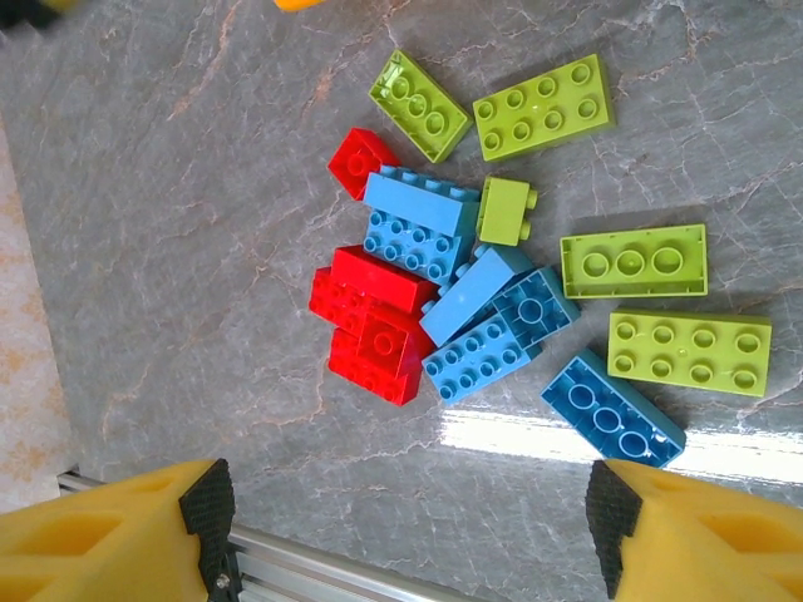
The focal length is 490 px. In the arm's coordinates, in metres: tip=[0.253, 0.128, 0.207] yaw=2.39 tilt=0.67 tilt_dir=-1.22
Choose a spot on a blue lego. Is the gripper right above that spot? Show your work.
Blue lego: at (609, 413)
Going straight down, the gripper lands at: (617, 319)
Error right in the picture: about -0.001 m
Error up in the picture: about -0.050 m
Picture right, in the arm's axes = (cos(yaw), sin(yaw)) = (cos(2.39), sin(2.39)) = (-0.731, 0.683)
Picture up, in the arm's axes = (-sin(yaw), cos(yaw)) = (-0.683, -0.731)
Move = error right * picture right + error up * picture up = -0.001 * (-0.731, 0.683) + (-0.050) * (-0.683, -0.731) = (0.035, 0.036) m
New position = tip + move = (0.253, 0.128) + (0.035, 0.036) = (0.288, 0.164) m
Length of the move = sqrt(0.035^2 + 0.036^2) = 0.050 m
Lined up (within 0.02 m)? 0.050 >= 0.02, so no
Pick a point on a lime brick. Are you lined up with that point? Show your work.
Lime brick: at (709, 351)
Going straight down, the gripper lands at: (617, 319)
Error right in the picture: about 0.039 m
Error up in the picture: about -0.010 m
Picture right, in the arm's axes = (cos(yaw), sin(yaw)) = (cos(2.39), sin(2.39)) = (-0.731, 0.683)
Picture up, in the arm's axes = (-sin(yaw), cos(yaw)) = (-0.683, -0.731)
Move = error right * picture right + error up * picture up = 0.039 * (-0.731, 0.683) + (-0.010) * (-0.683, -0.731) = (-0.022, 0.034) m
New position = tip + move = (0.253, 0.128) + (-0.022, 0.034) = (0.231, 0.162) m
Length of the move = sqrt((-0.022)^2 + 0.034^2) = 0.040 m
Lined up (within 0.02 m)? 0.040 >= 0.02, so no
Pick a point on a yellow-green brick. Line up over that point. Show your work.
Yellow-green brick: at (565, 103)
Going straight down, the gripper lands at: (617, 319)
Error right in the picture: about -0.029 m
Error up in the picture: about 0.101 m
Picture right, in the arm's axes = (cos(yaw), sin(yaw)) = (cos(2.39), sin(2.39)) = (-0.731, 0.683)
Picture up, in the arm's axes = (-sin(yaw), cos(yaw)) = (-0.683, -0.731)
Move = error right * picture right + error up * picture up = -0.029 * (-0.731, 0.683) + 0.101 * (-0.683, -0.731) = (-0.048, -0.094) m
New position = tip + move = (0.253, 0.128) + (-0.048, -0.094) = (0.205, 0.034) m
Length of the move = sqrt((-0.048)^2 + (-0.094)^2) = 0.106 m
Lined up to begin with (within 0.02 m)? 0.106 >= 0.02, so no
